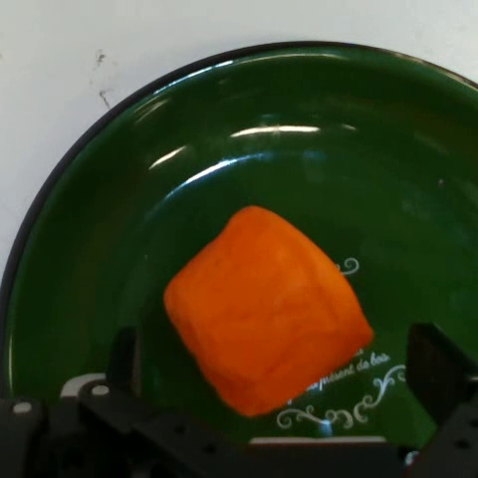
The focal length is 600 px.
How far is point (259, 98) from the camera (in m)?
0.242
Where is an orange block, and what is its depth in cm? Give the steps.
Pixel: (269, 318)
Edge pixels: (211, 242), (315, 381)
Apparent size = sqrt((315 - 211)^2 + (381 - 242)^2) = 174 px
Actual size ≈ 5.3 cm
Distance = focal length * actual size / apparent size = 600 * 5.3 / 174 = 18.3 cm
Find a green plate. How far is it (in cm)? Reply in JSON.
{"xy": [351, 139], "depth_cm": 24.7}
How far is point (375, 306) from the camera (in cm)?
23.3
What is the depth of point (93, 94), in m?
0.268
